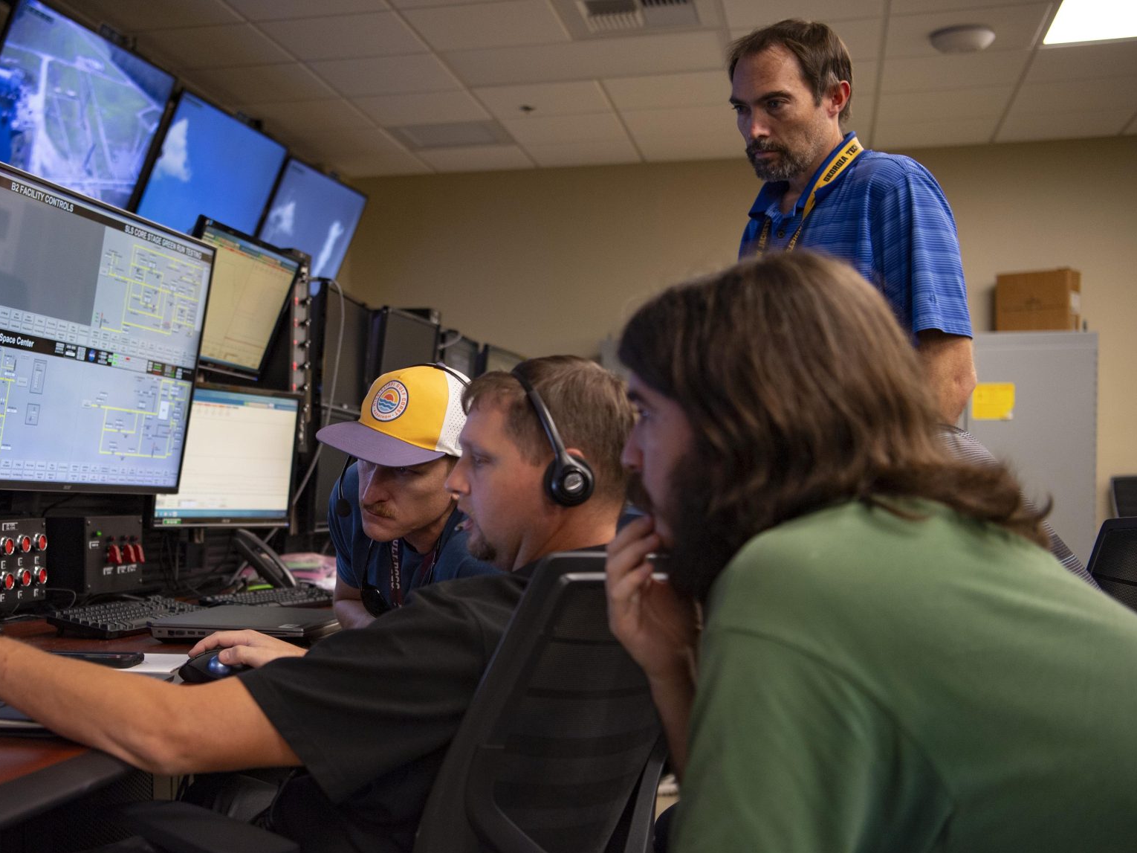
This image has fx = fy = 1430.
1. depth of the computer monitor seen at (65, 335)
214.1cm
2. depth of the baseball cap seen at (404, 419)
208.3cm
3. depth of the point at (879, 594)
103.2cm
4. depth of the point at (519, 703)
138.6cm
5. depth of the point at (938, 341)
200.8cm
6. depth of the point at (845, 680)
101.6cm
